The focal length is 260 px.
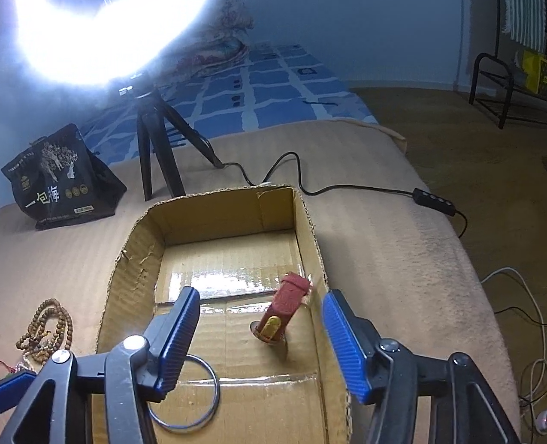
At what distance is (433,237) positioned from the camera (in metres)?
0.267

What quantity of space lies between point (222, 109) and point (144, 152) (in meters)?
0.357

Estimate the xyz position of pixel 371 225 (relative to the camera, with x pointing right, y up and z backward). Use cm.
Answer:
(11.2, -0.4, -28.8)

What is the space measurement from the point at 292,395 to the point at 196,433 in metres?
0.085

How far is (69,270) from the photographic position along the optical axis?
0.295 m

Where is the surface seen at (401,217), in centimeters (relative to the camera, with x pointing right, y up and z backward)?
(15.5, 0.6, -29.1)

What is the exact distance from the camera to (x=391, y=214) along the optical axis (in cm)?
29.6

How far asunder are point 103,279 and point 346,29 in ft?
5.346

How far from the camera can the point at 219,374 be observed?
0.191m

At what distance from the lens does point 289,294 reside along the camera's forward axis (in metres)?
0.177

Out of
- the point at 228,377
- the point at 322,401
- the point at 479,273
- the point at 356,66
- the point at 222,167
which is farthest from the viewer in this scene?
the point at 356,66

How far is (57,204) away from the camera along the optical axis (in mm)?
349

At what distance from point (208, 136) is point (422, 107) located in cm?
130.2

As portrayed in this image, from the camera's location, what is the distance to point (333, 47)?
1277 mm

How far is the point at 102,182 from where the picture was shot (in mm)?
343

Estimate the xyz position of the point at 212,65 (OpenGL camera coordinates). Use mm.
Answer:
(-229, 613, -879)

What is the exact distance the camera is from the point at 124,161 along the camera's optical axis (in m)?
0.479

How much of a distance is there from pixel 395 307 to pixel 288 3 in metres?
1.524

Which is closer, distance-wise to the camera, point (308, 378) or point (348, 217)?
point (308, 378)

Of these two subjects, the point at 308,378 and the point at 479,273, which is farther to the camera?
the point at 479,273

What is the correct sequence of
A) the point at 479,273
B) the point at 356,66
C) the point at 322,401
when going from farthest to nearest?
the point at 356,66 → the point at 479,273 → the point at 322,401

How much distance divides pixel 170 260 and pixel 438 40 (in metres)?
1.936

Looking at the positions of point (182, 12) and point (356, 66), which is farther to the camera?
point (356, 66)
